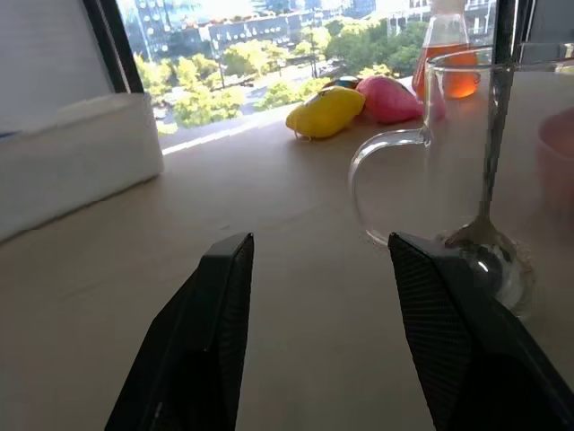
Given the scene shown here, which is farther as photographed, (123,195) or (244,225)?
(123,195)

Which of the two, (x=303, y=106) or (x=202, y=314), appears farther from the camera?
(x=303, y=106)

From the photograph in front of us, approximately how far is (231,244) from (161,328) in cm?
2.9

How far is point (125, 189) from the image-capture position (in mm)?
383

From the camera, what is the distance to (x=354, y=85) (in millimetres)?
455

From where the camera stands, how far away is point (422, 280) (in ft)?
0.257

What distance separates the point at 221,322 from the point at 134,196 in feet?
1.117

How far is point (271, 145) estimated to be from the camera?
430 mm

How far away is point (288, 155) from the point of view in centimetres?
39.1

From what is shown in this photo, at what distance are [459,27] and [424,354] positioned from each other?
1.664 feet

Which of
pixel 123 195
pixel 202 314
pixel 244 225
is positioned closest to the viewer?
pixel 202 314

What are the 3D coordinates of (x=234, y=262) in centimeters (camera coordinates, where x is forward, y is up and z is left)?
(7.8, -1.0, 1.2)

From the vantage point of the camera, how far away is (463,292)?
6.7 centimetres

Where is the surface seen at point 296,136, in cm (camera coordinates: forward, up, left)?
(44.5, 9.8, -0.9)

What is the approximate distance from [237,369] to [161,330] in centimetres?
1.9

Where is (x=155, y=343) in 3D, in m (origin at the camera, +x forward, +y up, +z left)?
(0.062, -0.022, 0.023)

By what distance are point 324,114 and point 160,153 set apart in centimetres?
18.2

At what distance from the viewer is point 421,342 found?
0.079 metres

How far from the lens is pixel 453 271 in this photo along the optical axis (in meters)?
0.072

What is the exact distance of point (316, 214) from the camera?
0.260 meters

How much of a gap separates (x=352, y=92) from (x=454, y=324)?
0.389 m

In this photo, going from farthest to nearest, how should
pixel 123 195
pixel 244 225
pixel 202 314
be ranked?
pixel 123 195 → pixel 244 225 → pixel 202 314

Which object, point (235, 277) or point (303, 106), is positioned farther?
point (303, 106)
